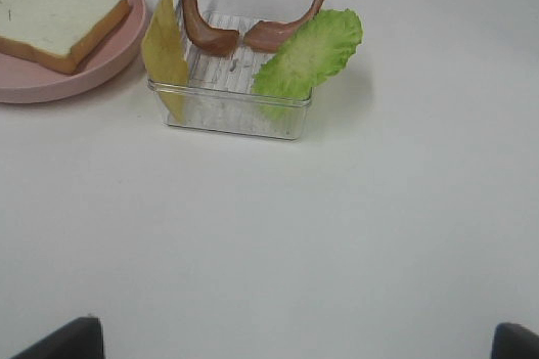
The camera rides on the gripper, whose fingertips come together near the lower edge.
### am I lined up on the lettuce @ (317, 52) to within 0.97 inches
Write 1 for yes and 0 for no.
0

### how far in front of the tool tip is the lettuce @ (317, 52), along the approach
About 34.7 centimetres.

